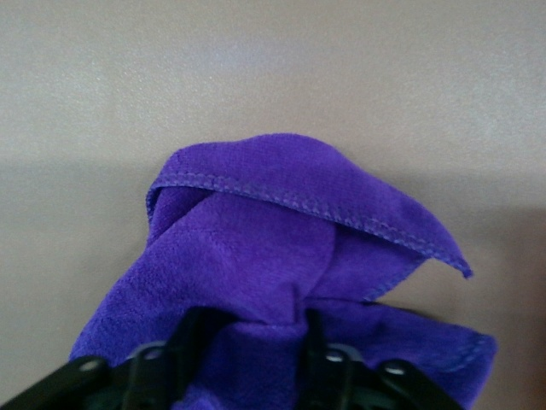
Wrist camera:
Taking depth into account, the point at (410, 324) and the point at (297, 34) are 13 centimeters apart.
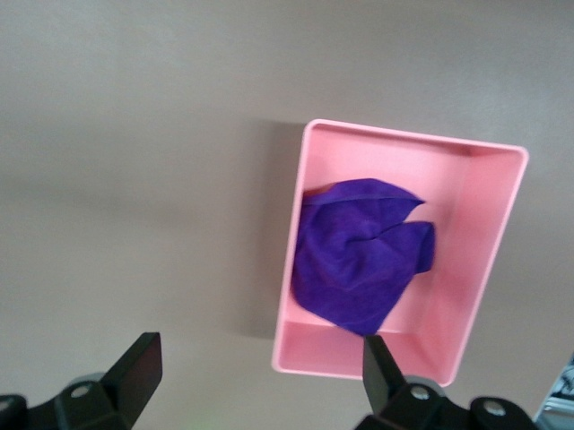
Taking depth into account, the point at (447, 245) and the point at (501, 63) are 25 centimeters apart.
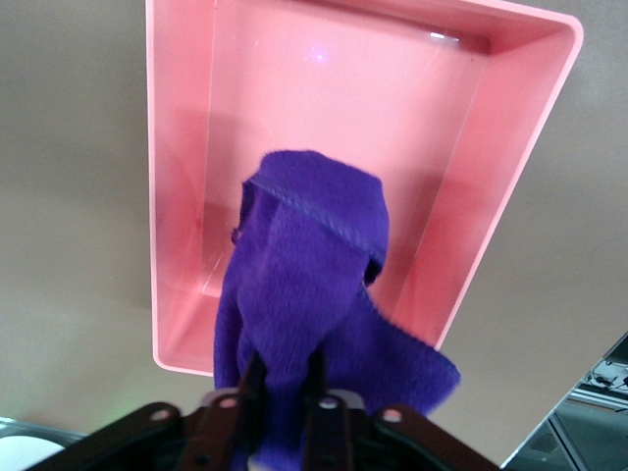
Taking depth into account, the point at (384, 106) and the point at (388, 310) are 22 centimeters apart.
